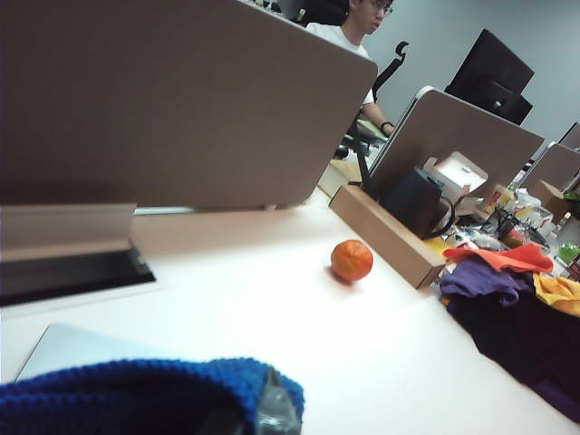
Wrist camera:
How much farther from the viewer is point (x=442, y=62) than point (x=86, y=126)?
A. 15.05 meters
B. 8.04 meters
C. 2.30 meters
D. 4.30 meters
D.

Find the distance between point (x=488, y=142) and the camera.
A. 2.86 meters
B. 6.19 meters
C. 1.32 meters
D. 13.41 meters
C.

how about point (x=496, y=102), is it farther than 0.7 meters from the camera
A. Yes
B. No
A.

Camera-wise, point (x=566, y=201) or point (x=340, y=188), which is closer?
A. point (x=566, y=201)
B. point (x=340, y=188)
B.

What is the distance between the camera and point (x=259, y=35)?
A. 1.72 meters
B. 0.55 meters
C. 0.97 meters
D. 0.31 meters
B.

